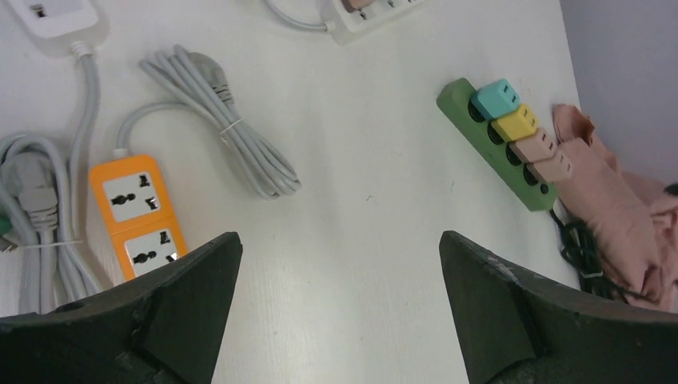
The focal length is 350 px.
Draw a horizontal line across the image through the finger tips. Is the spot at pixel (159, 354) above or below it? Below.
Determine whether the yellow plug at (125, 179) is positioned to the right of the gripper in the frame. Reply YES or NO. NO.
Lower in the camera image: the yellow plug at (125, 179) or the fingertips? The fingertips.
